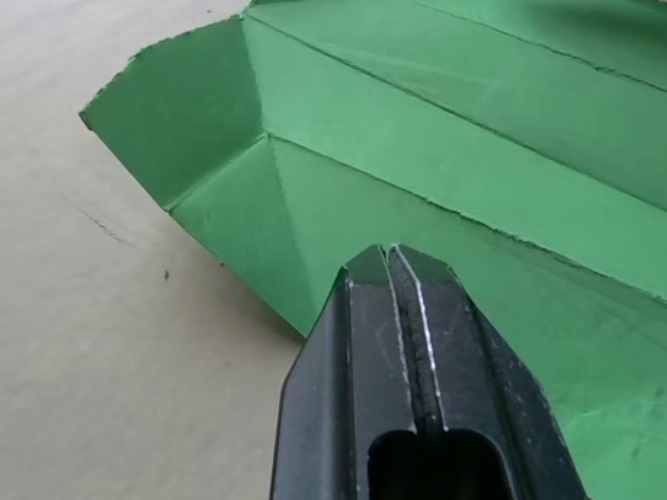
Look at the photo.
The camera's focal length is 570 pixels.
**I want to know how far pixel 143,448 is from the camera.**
9.8 cm

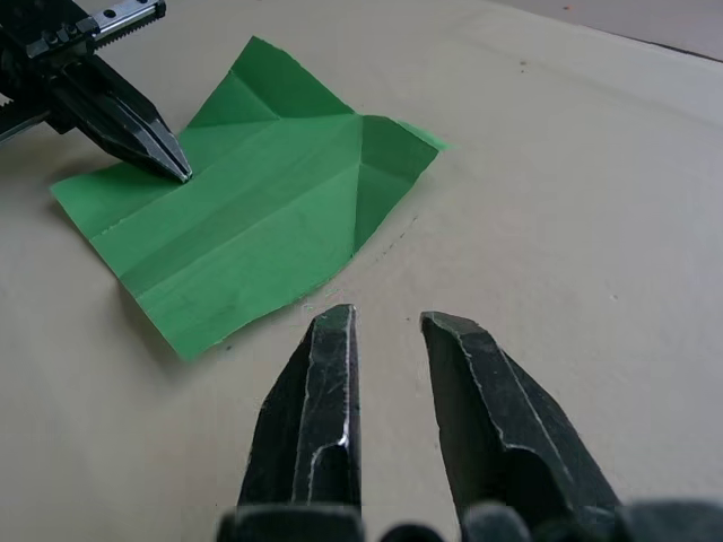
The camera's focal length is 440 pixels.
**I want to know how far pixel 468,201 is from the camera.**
20.3 cm

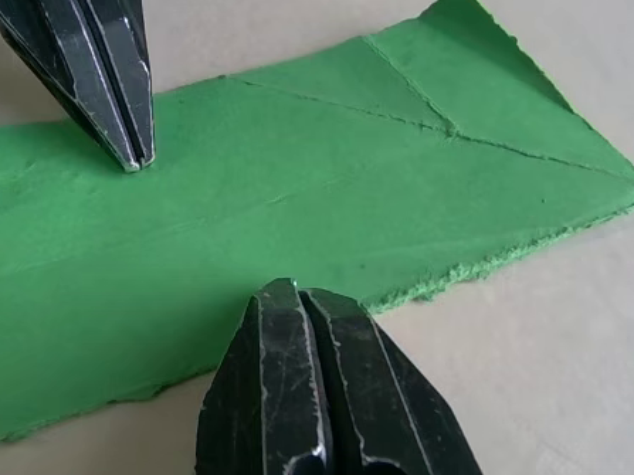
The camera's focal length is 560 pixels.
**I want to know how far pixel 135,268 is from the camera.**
10.8 cm

